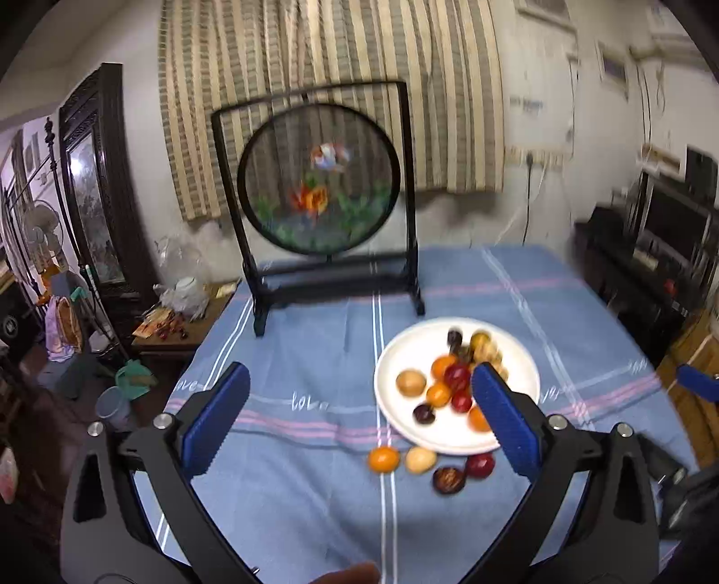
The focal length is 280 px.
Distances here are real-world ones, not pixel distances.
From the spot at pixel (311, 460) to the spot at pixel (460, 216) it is 113.6 centimetres.
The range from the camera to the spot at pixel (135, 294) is 115.0 centimetres.
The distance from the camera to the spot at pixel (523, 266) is 61.7 centimetres.
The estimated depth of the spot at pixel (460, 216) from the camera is 116.1 centimetres.
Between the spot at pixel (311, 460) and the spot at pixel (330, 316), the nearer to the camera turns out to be the spot at pixel (311, 460).
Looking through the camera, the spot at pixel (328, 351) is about 48.5 centimetres away.
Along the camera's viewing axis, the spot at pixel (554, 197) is 104.9 centimetres out.
